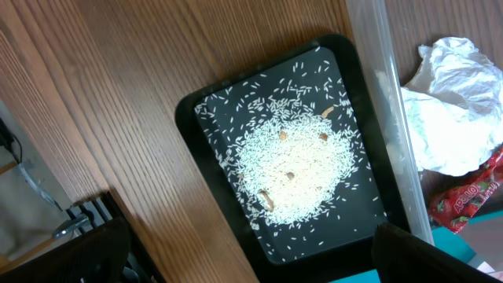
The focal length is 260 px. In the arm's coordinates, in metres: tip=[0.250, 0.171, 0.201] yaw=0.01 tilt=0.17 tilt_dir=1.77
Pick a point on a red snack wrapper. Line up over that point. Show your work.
Red snack wrapper: at (454, 205)
Spot straight below the gripper: (259, 116)
Offset right in the image ~ 0.218 m
Offset up in the image ~ -0.089 m
Image right, in the arm's axes = (cos(yaw), sin(yaw)) = (cos(0.01), sin(0.01)) = (1.000, 0.010)
Image up, in the arm's axes = (-sin(yaw), cos(yaw)) = (-0.010, 1.000)
Move = offset right * image right + offset up * image up = 0.218 * (1.000, 0.010) + (-0.089) * (-0.010, 1.000) = (0.219, -0.087) m
New position = tip + move = (0.250, 0.171) + (0.219, -0.087) = (0.469, 0.084) m
Distance to move = sqrt(0.219**2 + (-0.087)**2) = 0.236 m
Lined up to begin with (within 0.02 m)? 0.236 >= 0.02, so no
